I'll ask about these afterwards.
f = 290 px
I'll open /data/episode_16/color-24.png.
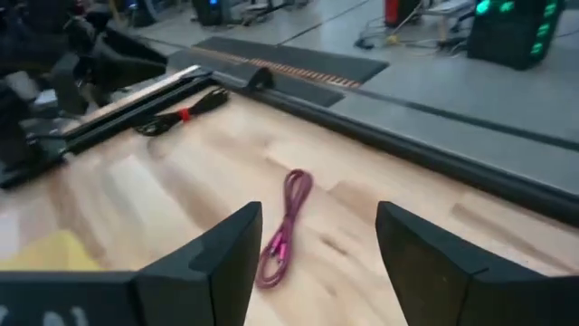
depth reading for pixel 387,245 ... 4 inches
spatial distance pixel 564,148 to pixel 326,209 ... 68 inches
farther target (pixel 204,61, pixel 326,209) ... Pixel 204,61
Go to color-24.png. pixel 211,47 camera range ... 153 inches
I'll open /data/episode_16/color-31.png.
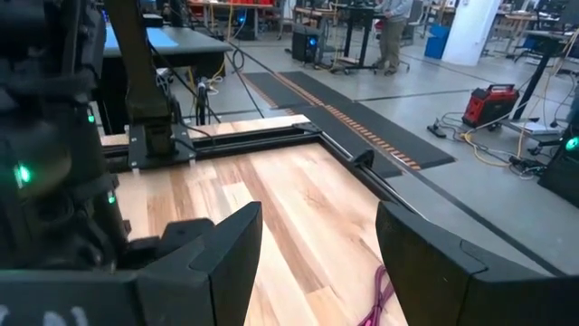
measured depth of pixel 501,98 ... 118 inches
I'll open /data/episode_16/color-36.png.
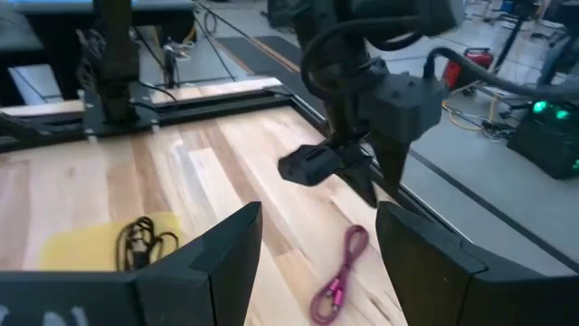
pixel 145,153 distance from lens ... 20 inches
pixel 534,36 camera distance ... 160 inches
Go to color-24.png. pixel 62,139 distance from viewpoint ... 21 inches
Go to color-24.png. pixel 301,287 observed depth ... 10 inches
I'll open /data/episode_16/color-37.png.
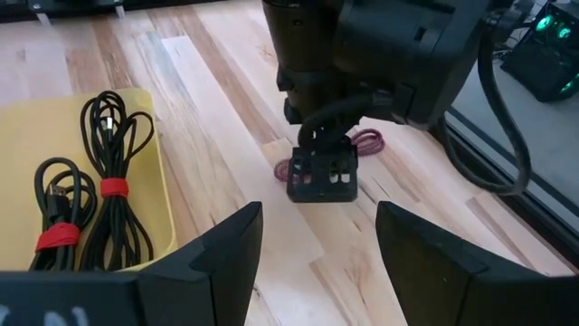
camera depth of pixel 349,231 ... 12 inches
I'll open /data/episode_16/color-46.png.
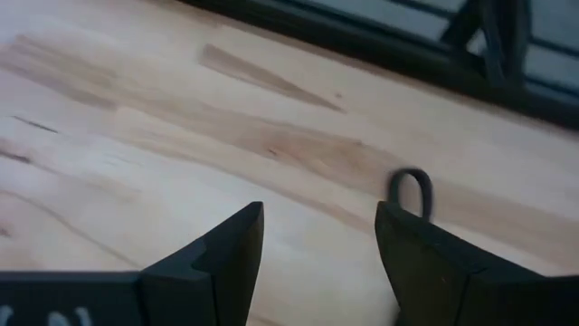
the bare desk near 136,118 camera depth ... 7 inches
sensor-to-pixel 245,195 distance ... 7 inches
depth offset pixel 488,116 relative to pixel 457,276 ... 6 inches
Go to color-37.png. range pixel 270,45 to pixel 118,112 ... 11 inches
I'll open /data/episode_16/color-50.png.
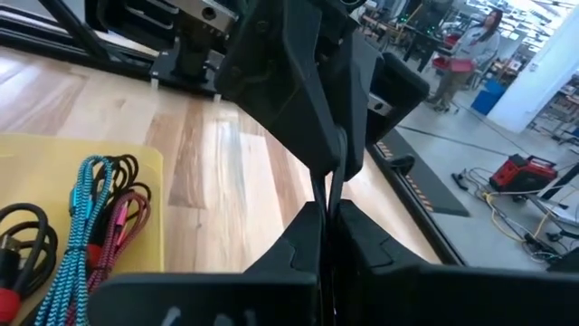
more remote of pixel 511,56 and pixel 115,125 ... Pixel 511,56
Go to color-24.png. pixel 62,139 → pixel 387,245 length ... 25 inches
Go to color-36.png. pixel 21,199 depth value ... 16 inches
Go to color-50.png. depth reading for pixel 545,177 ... 113 inches
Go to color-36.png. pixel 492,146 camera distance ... 94 inches
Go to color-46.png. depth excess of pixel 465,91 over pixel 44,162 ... 2 inches
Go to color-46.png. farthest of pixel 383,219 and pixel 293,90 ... Pixel 293,90
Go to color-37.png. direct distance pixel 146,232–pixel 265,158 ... 6 inches
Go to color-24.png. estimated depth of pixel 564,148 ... 57 inches
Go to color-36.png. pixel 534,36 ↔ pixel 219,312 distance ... 219 inches
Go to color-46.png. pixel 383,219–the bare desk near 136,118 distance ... 6 inches
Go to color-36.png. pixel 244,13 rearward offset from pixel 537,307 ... 204 inches
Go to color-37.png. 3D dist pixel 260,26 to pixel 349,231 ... 16 inches
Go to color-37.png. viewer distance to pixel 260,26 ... 21 inches
